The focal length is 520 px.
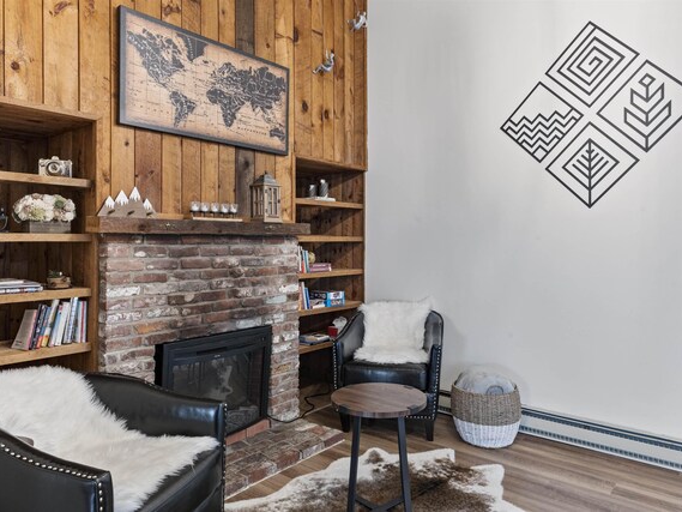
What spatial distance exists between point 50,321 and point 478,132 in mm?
2937

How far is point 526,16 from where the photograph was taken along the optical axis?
3472 millimetres

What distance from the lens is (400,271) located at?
4.16m

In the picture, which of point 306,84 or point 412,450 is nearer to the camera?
point 412,450

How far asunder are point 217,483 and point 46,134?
207 cm

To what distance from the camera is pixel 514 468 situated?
2884mm

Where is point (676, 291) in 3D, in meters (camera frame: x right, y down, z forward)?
(1.91, 0.20, 2.94)

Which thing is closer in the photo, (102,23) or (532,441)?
(102,23)

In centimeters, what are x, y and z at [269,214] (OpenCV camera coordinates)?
(-46, -27, 331)

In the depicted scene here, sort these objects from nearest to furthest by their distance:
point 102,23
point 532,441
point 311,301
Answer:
1. point 102,23
2. point 532,441
3. point 311,301

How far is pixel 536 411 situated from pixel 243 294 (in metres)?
2.06

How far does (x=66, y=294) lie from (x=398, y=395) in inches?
66.5

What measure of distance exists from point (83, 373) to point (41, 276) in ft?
2.86

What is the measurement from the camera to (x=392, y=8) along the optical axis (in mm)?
4184

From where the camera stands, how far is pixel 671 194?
9.70 feet

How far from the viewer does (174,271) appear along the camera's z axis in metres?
2.85

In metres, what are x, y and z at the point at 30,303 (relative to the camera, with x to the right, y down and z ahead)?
(-1.61, 0.25, 2.68)

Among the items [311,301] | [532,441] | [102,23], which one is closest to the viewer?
[102,23]

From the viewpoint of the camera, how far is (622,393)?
10.2 feet

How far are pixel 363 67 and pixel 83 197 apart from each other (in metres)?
2.62

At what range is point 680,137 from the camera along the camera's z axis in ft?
9.61

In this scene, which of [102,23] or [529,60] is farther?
[529,60]

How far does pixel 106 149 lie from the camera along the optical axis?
8.70 feet
